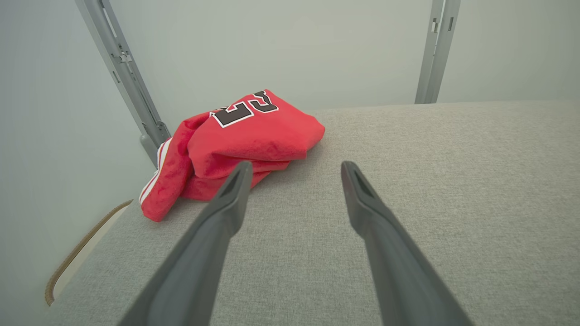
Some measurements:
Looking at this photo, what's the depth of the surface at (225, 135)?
25.2 centimetres

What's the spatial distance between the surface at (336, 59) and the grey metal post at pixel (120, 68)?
69.7 centimetres

